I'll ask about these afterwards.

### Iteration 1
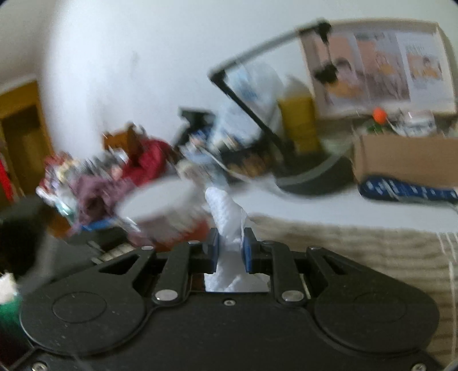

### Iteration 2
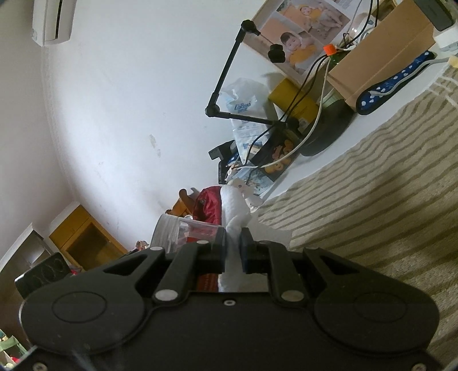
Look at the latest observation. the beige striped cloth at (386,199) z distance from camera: 15.3 centimeters.
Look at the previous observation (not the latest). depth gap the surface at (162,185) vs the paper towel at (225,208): 7.0 centimeters.
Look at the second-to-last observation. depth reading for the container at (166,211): 16.5 centimeters.
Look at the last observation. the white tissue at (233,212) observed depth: 14.1 centimeters.
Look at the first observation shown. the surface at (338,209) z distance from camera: 30.0 centimeters.
